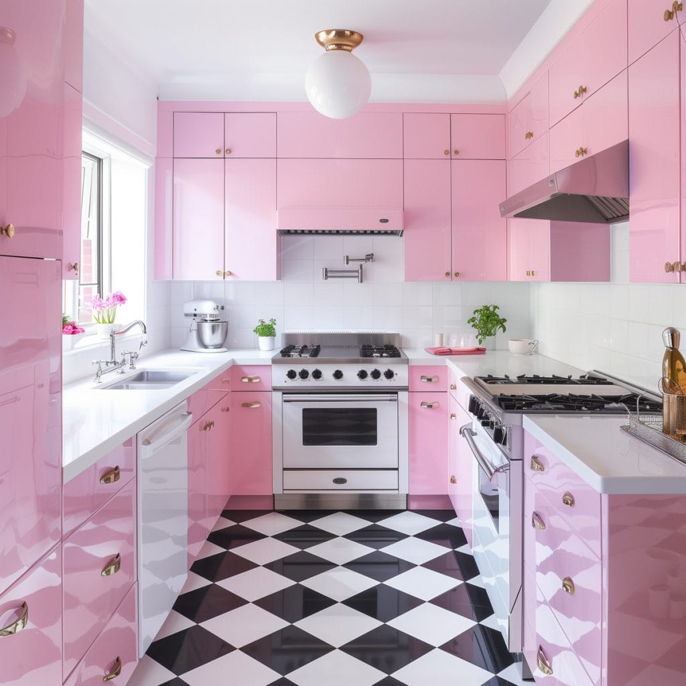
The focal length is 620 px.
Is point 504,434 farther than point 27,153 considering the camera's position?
Yes

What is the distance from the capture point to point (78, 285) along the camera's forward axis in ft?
10.7

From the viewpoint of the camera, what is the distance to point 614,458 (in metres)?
1.56

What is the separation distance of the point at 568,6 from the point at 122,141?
2.24 meters

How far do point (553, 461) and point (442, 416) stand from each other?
1.89 meters

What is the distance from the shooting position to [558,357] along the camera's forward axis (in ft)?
11.8

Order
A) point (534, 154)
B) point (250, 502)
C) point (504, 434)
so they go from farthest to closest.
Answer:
point (250, 502), point (534, 154), point (504, 434)

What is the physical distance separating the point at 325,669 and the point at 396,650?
0.29 meters

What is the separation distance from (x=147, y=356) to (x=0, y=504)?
264cm

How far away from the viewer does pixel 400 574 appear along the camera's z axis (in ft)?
9.54

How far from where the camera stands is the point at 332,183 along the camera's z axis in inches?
151

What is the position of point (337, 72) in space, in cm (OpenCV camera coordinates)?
(-2, -133, 307)

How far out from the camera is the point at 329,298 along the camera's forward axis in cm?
424

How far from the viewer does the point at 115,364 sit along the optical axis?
3.03 metres

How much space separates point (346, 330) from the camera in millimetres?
4242

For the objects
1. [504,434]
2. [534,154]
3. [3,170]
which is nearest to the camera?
[3,170]

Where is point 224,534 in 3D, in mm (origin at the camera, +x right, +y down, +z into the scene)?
(-643, 1043, 3393)

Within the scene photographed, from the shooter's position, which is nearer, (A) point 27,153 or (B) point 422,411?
(A) point 27,153

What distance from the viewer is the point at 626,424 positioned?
1.96 m

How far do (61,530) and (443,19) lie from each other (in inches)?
107

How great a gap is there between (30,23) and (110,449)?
110 cm

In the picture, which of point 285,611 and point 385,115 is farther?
point 385,115

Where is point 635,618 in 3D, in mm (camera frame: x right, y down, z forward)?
(657, 618, 1403)
